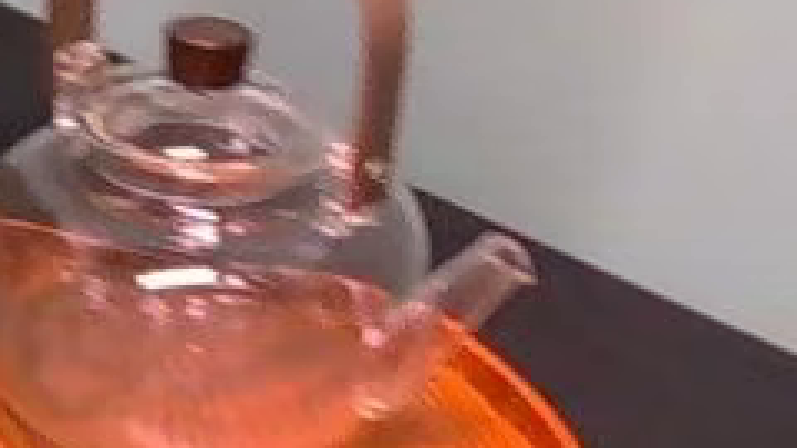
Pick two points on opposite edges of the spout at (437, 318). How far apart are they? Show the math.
Real size ≈ 6.2 cm
Opposite edges: (366, 387), (518, 243)
Apparent size = √((518 − 366)² + (387 − 243)²) = 209 px
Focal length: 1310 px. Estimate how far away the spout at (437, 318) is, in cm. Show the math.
Distance from the camera = focal length × real size ÷ apparent size = 1310 × 6.2 ÷ 209 = 38.9 cm
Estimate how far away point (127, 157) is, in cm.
37.9
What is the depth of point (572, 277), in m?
0.556
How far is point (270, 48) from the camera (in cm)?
68.5
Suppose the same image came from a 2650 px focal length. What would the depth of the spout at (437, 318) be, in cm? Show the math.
Distance from the camera = focal length × real size ÷ apparent size = 2650 × 6.2 ÷ 209 = 78.6 cm
